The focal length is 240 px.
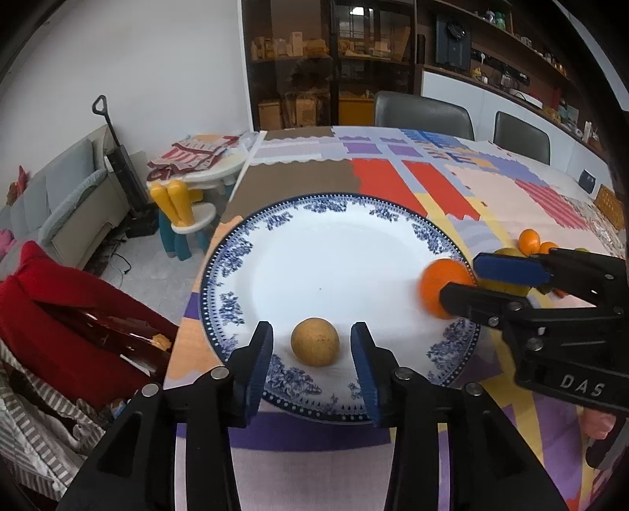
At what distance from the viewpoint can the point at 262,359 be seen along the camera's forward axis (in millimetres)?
98

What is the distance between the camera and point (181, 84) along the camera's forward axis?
101.8 cm

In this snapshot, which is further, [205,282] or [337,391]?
[205,282]

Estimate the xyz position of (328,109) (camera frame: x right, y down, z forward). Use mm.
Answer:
(91, -844, 1088)

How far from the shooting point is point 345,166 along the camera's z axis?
1.143 ft

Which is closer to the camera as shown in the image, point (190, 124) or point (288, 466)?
point (288, 466)

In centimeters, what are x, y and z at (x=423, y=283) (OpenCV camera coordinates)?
(7.4, 1.1, 14.6)

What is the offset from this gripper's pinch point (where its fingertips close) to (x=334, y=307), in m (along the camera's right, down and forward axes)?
(0.016, -0.007, 0.036)

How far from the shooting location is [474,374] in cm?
12.5

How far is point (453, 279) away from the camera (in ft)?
0.438

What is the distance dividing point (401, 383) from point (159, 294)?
1337mm

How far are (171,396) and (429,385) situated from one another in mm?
90

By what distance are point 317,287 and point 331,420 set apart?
0.098m

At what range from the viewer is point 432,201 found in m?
0.274

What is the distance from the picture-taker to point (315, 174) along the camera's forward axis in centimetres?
32.7

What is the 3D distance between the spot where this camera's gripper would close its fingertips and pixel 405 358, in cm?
6.1

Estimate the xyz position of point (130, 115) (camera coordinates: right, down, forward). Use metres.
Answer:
(-1.261, -1.060, 1.068)

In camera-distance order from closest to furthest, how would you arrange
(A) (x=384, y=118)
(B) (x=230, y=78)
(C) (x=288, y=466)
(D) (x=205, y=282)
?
(C) (x=288, y=466) < (D) (x=205, y=282) < (A) (x=384, y=118) < (B) (x=230, y=78)

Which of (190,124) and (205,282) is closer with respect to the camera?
(205,282)

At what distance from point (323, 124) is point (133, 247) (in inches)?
59.56

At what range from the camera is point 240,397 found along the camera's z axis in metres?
0.071

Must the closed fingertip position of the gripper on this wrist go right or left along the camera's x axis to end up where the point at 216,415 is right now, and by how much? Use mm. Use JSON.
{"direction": "left", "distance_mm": 28}

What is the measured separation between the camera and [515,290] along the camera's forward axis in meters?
0.122

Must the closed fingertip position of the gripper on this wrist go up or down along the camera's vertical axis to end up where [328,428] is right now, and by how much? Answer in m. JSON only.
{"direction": "down", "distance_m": 0.055}

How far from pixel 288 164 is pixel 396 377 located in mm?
359

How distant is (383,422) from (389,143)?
512mm

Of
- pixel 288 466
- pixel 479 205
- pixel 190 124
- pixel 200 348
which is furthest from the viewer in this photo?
pixel 190 124
